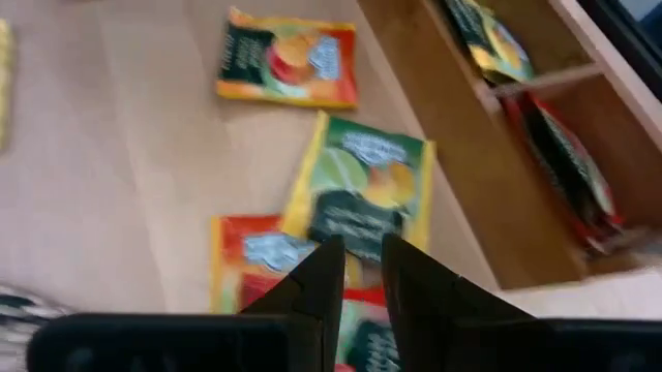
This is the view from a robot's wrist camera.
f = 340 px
Where's the orange sachet at column 288, row 60 relative to you, gripper frame, all three ways?
1) left 3.6 centimetres, down 6.0 centimetres, forward 10.3 centimetres
2) right 3.6 centimetres, up 6.0 centimetres, forward 10.3 centimetres
3) right 3.6 centimetres, down 6.0 centimetres, forward 10.3 centimetres
4) left 3.6 centimetres, up 6.0 centimetres, forward 10.3 centimetres
4)
gap between jaw tips and the green sachet at column 358, row 194?
1) 3.0 centimetres
2) 5.2 centimetres
2)
